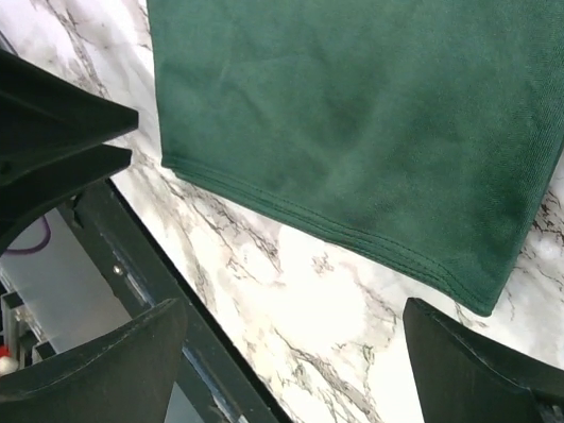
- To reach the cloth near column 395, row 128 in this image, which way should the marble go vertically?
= up
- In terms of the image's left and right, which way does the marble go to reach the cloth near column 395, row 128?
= right
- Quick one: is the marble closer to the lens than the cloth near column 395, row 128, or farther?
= farther
